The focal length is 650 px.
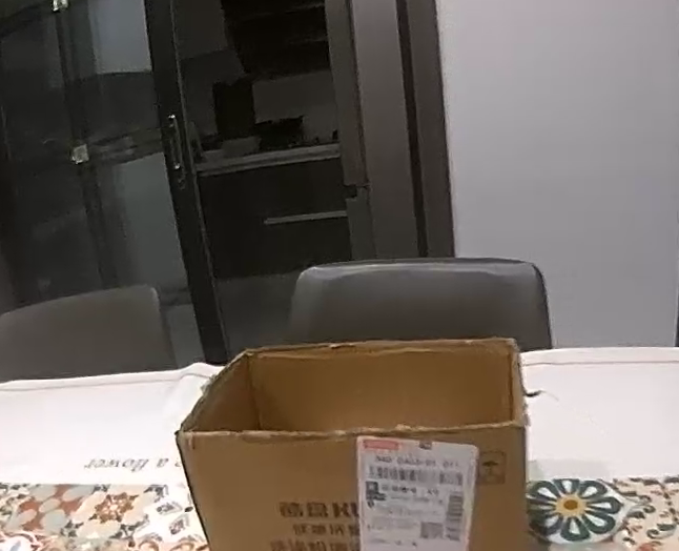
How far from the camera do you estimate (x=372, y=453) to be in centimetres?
38.0

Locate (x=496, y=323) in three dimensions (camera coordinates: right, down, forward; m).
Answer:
(0.206, 0.060, 0.836)

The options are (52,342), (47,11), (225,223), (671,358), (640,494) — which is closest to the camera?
(640,494)

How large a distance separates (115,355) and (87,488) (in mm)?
360

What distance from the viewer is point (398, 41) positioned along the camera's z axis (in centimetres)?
158.8

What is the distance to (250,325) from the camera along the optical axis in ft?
10.23

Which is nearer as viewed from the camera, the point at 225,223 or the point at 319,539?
the point at 319,539

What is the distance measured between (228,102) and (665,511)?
379.8cm

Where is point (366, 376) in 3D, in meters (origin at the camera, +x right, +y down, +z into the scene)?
(0.022, 0.082, 0.521)

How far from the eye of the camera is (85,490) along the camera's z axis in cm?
64.0

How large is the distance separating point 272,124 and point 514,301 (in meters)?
3.29

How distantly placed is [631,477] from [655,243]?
1.13 meters

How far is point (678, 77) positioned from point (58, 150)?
1.73 meters

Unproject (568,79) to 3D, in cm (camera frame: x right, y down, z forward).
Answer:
(51.3, -48.9, 142.9)

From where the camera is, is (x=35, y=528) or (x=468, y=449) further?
(x=35, y=528)

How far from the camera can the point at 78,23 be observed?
1749 mm

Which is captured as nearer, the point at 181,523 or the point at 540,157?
the point at 181,523

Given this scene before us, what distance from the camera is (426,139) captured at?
1.55 metres

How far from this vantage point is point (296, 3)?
3.53 metres

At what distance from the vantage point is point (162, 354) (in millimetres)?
964

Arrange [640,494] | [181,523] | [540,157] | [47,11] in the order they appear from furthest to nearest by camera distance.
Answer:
[47,11] > [540,157] > [181,523] > [640,494]

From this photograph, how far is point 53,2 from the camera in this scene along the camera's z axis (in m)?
1.74

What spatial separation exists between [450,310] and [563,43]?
35.29 inches
